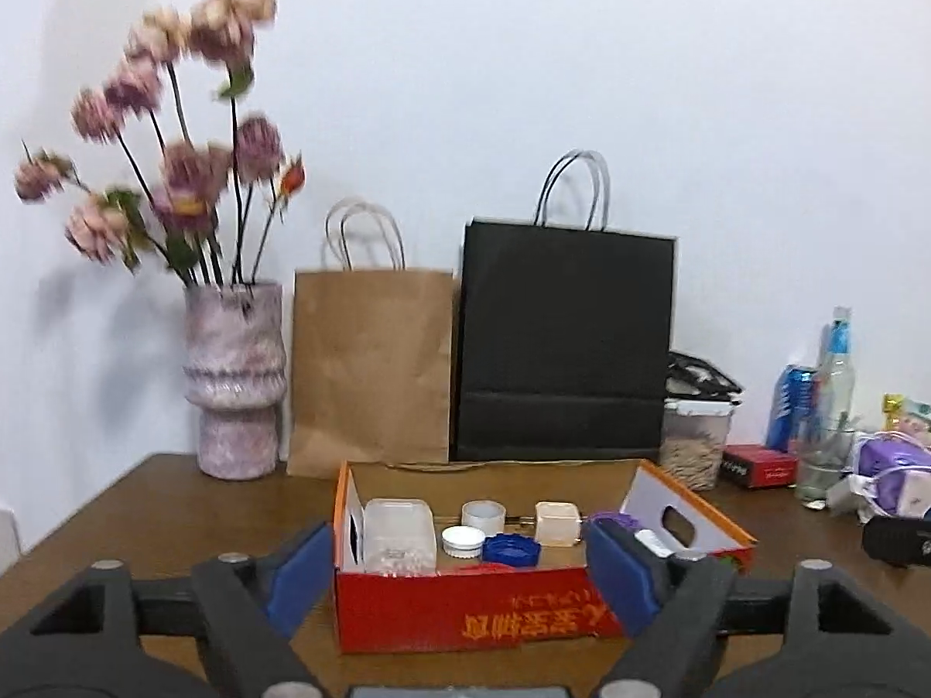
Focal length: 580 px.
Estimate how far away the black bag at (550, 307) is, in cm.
69.2
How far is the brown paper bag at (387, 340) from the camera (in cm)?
74.4
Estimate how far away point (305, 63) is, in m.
0.672
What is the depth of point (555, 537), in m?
0.551
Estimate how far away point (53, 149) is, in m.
0.665
